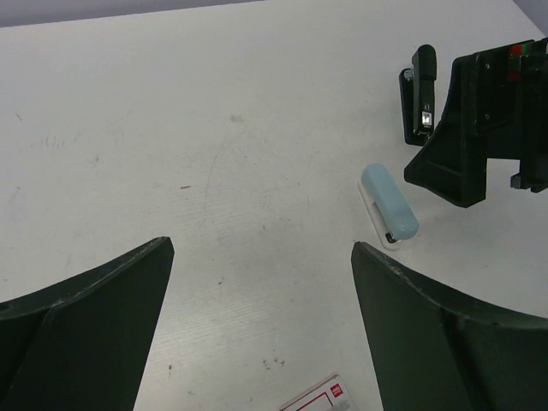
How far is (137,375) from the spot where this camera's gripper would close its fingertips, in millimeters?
67

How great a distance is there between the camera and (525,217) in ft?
1.471

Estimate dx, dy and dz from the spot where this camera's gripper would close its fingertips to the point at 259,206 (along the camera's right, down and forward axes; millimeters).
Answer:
(-10, -20, 275)

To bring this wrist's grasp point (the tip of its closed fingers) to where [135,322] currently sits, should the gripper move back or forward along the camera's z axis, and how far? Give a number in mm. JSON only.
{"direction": "back", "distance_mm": 37}

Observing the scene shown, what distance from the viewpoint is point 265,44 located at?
554 millimetres

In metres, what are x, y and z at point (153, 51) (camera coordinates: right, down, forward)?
(-0.187, -0.249, 0.527)

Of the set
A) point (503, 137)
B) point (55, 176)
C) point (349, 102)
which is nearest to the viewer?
point (503, 137)

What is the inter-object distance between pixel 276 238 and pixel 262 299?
7.4 centimetres

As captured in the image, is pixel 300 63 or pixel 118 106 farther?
pixel 300 63

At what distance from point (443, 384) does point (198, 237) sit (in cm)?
35.2

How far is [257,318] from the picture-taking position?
365 millimetres

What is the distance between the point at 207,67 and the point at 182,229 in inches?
10.76

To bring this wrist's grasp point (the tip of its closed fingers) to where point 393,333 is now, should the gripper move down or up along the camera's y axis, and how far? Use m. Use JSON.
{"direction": "down", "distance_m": 0.019}

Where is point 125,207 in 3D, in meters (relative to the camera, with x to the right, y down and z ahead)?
(-0.179, -0.002, 0.409)

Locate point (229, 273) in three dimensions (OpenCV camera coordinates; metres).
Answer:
(-0.049, 0.073, 0.384)

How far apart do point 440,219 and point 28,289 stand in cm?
49.3

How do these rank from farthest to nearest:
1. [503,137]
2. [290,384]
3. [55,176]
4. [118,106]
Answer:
[118,106], [55,176], [290,384], [503,137]

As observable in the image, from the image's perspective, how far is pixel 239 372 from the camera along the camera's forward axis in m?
0.341

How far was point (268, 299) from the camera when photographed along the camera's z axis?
375 millimetres

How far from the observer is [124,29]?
544 millimetres

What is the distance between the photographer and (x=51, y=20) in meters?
0.543

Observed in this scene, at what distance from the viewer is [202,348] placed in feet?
1.140

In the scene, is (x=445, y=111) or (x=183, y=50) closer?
(x=445, y=111)

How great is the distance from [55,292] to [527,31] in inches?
33.25

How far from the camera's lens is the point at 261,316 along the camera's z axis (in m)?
0.366

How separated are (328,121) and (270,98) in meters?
0.093

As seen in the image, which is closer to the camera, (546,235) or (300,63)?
(546,235)
